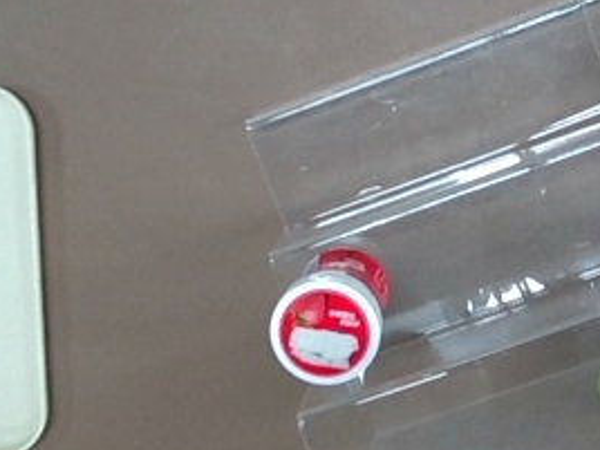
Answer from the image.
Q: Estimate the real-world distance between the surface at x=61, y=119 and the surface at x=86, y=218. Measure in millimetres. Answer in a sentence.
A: The distance from the surface at x=61, y=119 to the surface at x=86, y=218 is 67 millimetres.
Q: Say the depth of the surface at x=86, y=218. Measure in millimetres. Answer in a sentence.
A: Relative to the camera, the surface at x=86, y=218 sits at a depth of 624 millimetres.
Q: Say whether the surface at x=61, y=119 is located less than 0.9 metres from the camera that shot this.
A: Yes
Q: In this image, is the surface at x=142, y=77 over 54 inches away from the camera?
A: No
